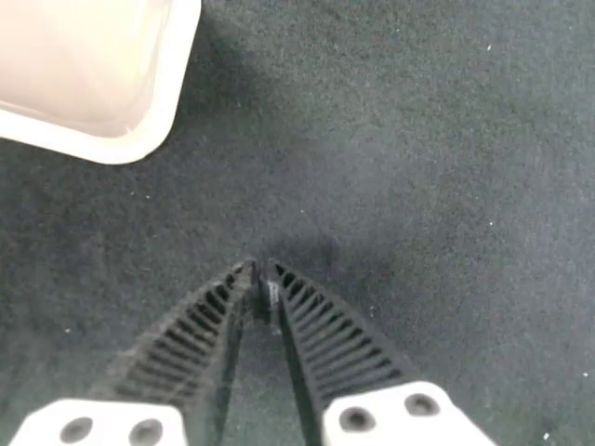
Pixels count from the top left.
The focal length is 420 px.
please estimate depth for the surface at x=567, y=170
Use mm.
Approx. 169 mm

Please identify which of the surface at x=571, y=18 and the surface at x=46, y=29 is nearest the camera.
The surface at x=46, y=29

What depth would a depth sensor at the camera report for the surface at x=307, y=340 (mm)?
Approx. 98 mm

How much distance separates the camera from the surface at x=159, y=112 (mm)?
Approx. 127 mm

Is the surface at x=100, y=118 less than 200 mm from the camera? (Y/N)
Y

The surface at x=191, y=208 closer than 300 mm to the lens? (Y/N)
Y

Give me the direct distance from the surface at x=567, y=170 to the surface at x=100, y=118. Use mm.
Approx. 172 mm

